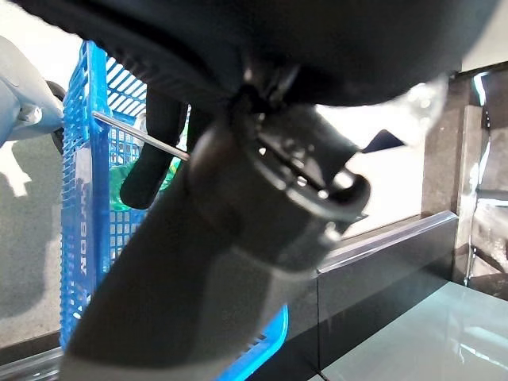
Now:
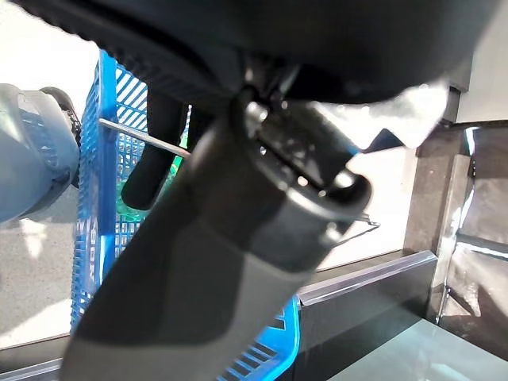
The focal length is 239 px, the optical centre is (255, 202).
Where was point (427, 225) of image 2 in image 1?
[444, 184]
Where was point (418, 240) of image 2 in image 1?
[436, 201]
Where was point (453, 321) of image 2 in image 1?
[483, 281]
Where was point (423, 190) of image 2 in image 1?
[436, 149]
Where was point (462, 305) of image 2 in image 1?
[490, 263]
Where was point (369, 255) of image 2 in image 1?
[387, 223]
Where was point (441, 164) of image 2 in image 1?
[452, 119]
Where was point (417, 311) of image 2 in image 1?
[443, 274]
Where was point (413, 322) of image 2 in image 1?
[439, 286]
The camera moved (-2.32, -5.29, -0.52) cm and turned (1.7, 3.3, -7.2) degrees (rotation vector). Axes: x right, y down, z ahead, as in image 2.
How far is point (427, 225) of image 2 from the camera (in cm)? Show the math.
Same point in image 1: (444, 184)
Lens distortion: small
With the camera's turn undone = (444, 184) rotated by (-1.7, -3.3, 7.2) degrees = (423, 214)
Shift in y = 214 - 225 = -11 px
Pixels from centre = 214 - 202 = 12 px
Depth = (focal length * move down - pixels from centre * move ahead) / shift = (239 * (-5.29) - 12 * (-0.52)) / (-11) = (-1264.31 - (-6.24)) / (-11) = -1258.07 / (-11) = 114.4 cm
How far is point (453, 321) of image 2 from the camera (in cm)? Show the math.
Same point in image 1: (483, 281)
Lens distortion: small
With the camera's turn undone = (483, 281) rotated by (-1.7, -3.3, 7.2) degrees = (449, 311)
Shift in y = 311 - 321 = -10 px
Pixels from centre = 311 - 202 = 109 px
Depth = (focal length * move down - pixels from centre * move ahead) / shift = (239 * (-5.29) - 109 * (-0.52)) / (-10) = (-1264.31 - (-56.68)) / (-10) = -1207.63 / (-10) = 120.8 cm
